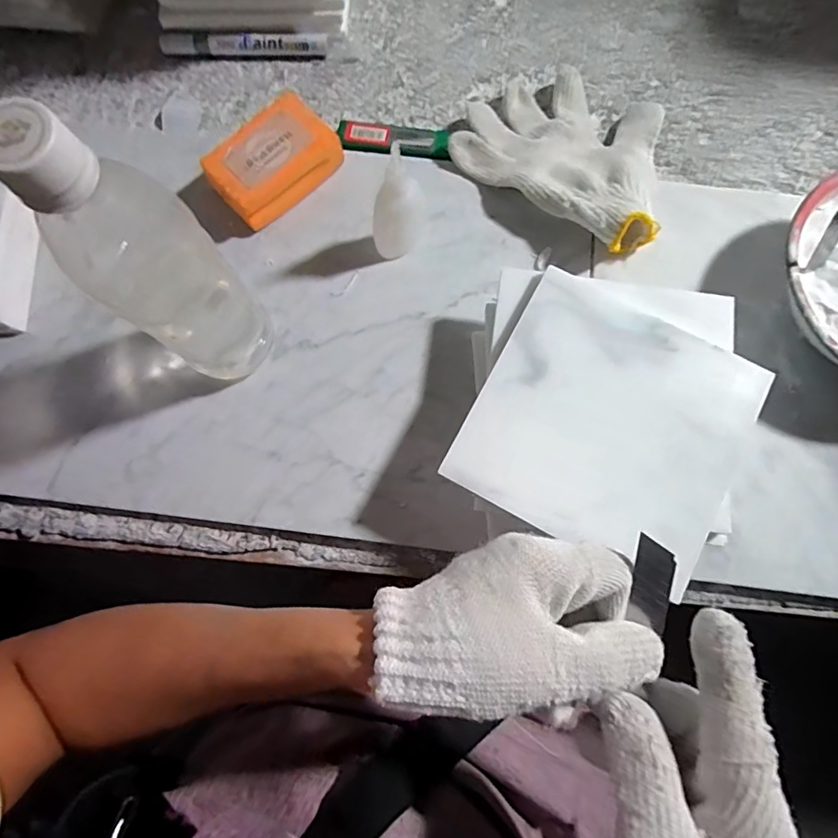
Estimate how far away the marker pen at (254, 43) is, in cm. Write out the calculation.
Opposite edges: (160, 44), (329, 47)
Actual size across the view ≈ 14.7 cm
Size in the image = √((329 − 160)² + (47 − 44)²) = 169 px
Focal length ≈ 500 px
Depth = focal length × actual size / size in the image = 500 × 14.7 / 169 = 43.5 cm
